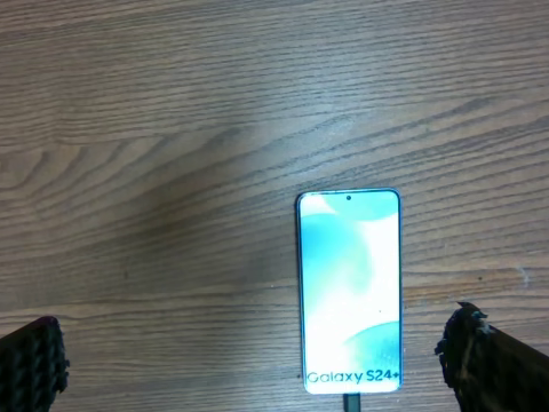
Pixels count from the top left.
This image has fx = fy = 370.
What is the lateral distance, with direction, from the gripper tips to the phone at [349, 219]?

Right by 3.0 inches

how far forward along the gripper's pointing direction is the phone at [349, 219] relative to the finger tips

Roughly 6.7 inches

